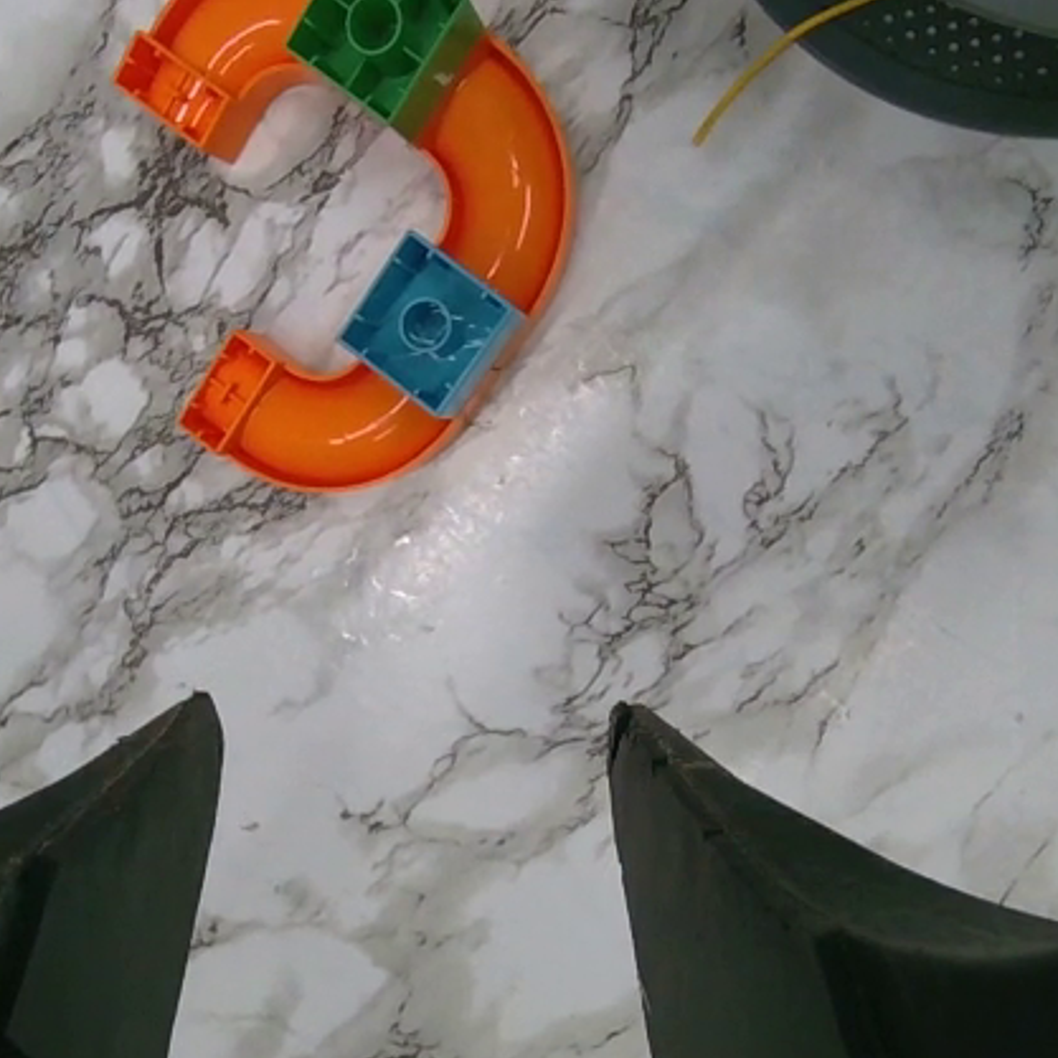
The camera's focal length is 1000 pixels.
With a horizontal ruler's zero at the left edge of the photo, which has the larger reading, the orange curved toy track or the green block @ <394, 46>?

the green block

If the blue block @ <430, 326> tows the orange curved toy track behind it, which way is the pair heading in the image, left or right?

right

